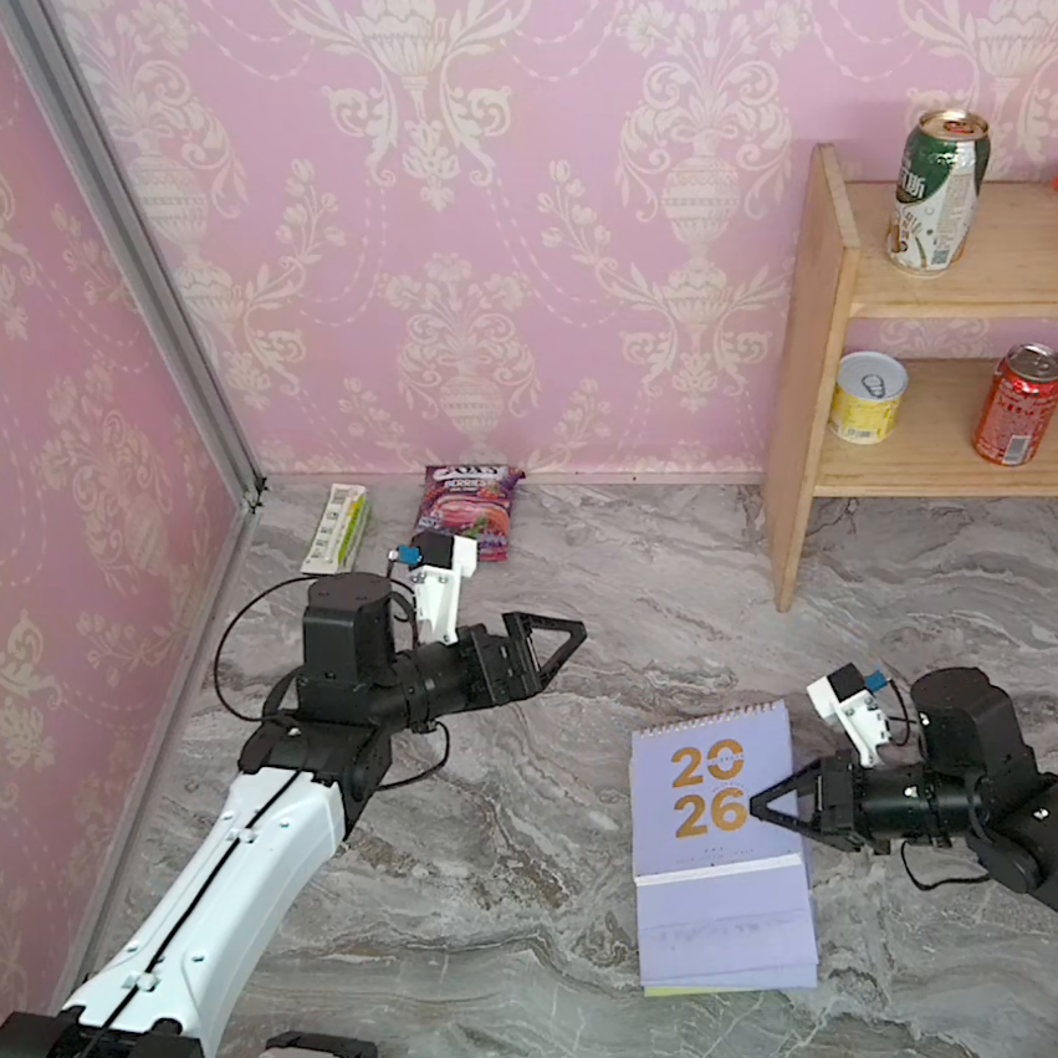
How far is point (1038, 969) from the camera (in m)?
0.842
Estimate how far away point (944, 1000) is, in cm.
82.6
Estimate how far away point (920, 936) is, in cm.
85.9
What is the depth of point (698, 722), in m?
0.838
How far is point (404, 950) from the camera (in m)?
0.852
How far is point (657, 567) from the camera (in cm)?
113.8
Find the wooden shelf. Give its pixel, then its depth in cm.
(938, 456), 95.6 cm
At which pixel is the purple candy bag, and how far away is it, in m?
(485, 516), 1.147 m
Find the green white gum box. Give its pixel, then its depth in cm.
(332, 547), 110.4 cm
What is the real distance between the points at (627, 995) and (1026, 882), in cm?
39.1
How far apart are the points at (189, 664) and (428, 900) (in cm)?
45.6
